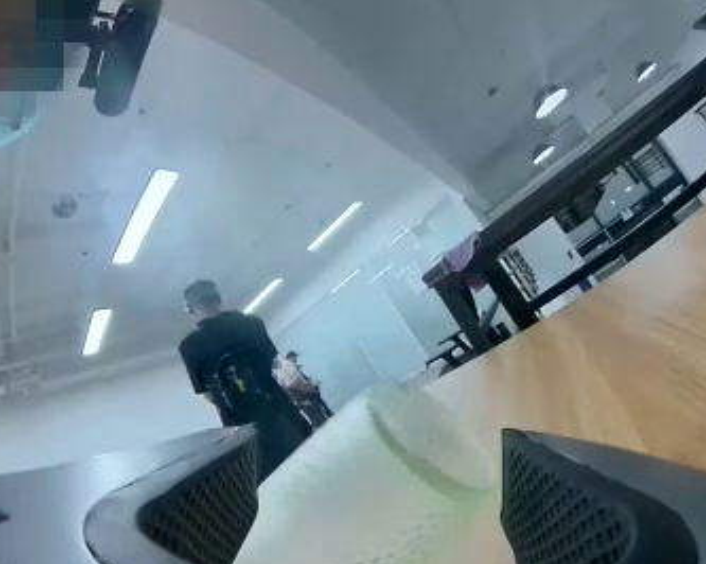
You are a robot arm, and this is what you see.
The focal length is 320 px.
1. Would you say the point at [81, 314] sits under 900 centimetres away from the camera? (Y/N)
Y.
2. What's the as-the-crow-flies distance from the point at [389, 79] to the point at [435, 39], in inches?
About 28.0 inches.
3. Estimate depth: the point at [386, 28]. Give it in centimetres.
About 270.4 centimetres.
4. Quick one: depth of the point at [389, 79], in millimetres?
About 3315 millimetres.
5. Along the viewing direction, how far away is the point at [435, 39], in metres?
About 3.015 metres.
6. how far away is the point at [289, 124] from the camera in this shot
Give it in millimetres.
About 3489 millimetres.
